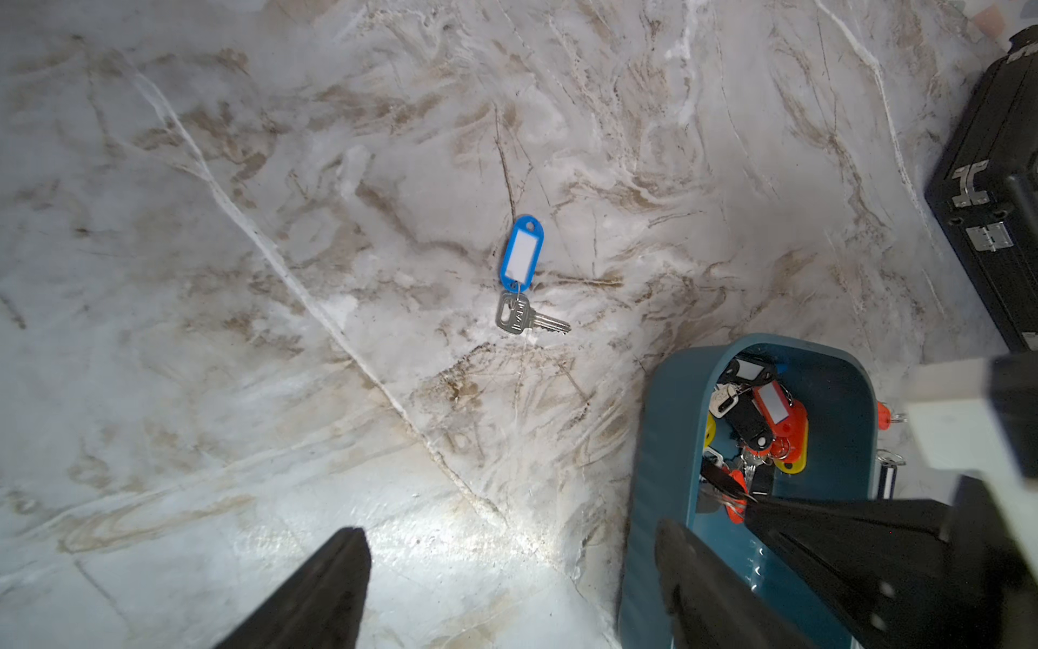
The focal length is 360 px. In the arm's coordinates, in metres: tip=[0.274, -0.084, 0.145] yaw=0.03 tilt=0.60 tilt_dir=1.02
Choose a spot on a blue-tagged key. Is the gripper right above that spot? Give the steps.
Blue-tagged key: at (527, 233)
Spot straight below the gripper: (436, 430)
Gap right in the picture: about 0.055 m
Gap up in the picture: about 0.114 m
Picture right, in the arm's axes = (cos(yaw), sin(yaw)) = (cos(0.03), sin(0.03)) = (1.000, 0.030)
Picture up, in the arm's axes = (-sin(yaw), cos(yaw)) = (-0.030, 1.000)
Move = gap right * picture right + gap up * picture up = 0.055 * (1.000, 0.030) + 0.114 * (-0.030, 1.000) = (0.052, 0.116) m
Goal = tip + move = (0.274, -0.084) + (0.052, 0.116) = (0.326, 0.032) m
Length of the move = sqrt(0.052^2 + 0.116^2) = 0.127 m
Lined up (within 0.02 m)? 0.127 >= 0.02, so no
